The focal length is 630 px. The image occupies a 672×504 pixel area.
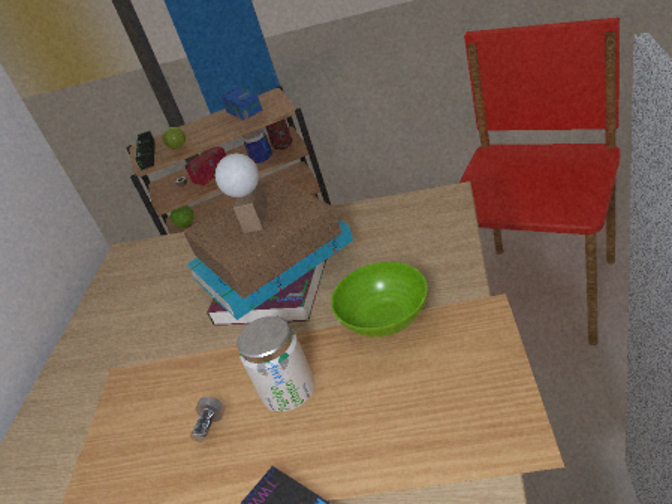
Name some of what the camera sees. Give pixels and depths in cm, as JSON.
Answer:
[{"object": "box", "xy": [268, 247], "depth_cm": 93.8}, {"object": "ball", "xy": [237, 175], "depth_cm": 92.6}, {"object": "bowl", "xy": [379, 298], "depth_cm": 95.4}, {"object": "jar", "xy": [276, 364], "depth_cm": 78.0}]

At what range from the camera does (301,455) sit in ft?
2.55

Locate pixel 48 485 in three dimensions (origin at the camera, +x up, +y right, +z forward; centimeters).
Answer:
(-31.4, -38.7, 84.1)

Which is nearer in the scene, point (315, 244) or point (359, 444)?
point (359, 444)

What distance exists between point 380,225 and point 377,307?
212 mm

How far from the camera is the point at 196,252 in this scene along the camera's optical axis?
103.8 cm

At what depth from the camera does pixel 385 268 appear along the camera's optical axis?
3.119 feet

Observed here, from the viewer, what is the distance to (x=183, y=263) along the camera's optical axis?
1.17m

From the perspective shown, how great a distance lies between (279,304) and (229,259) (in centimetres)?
10.3

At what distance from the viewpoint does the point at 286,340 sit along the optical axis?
78.3cm

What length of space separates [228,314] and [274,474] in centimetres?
31.6

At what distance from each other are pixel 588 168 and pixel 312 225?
1.22 metres

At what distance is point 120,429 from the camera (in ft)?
2.91

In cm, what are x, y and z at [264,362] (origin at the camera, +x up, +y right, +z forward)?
(-13.7, -8.9, 77.8)

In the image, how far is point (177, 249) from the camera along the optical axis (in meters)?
1.22

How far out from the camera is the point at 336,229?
99.9cm
